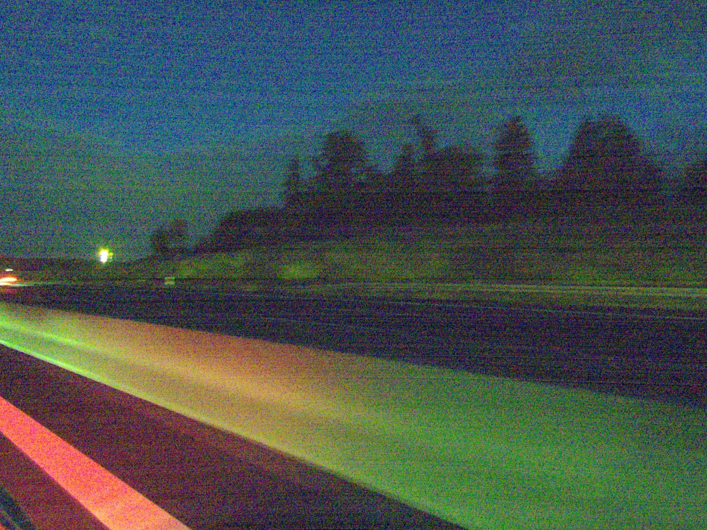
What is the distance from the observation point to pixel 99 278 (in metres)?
57.3

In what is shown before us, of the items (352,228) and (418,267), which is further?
(352,228)

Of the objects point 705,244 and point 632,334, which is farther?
point 705,244

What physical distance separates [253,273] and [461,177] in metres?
25.5

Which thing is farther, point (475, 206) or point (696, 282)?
point (475, 206)

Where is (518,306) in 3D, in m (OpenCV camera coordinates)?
(6.48, 1.58, 17.60)

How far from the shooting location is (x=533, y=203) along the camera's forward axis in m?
43.6

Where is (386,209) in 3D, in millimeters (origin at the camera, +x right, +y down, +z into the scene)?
(3915, -6445, 52590)

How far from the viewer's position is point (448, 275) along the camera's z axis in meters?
27.4

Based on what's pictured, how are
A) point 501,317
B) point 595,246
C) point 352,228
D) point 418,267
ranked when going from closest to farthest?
point 501,317 < point 595,246 < point 418,267 < point 352,228

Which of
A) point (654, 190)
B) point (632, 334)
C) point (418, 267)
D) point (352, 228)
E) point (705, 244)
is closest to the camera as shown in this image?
point (632, 334)

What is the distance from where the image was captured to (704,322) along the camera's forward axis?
12280 mm

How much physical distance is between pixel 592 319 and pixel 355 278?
19778 millimetres

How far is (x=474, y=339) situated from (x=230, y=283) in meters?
32.7

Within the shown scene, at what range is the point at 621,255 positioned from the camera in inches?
905

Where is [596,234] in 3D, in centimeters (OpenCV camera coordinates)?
(1362, -164, 2529)

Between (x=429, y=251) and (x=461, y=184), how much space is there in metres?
22.4

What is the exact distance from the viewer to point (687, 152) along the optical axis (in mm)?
40076

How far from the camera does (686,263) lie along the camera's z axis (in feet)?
68.1

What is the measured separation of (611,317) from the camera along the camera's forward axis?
13.9m

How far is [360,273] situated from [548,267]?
12.6 m

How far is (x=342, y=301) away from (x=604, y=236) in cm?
1534

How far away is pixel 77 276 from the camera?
64050 mm
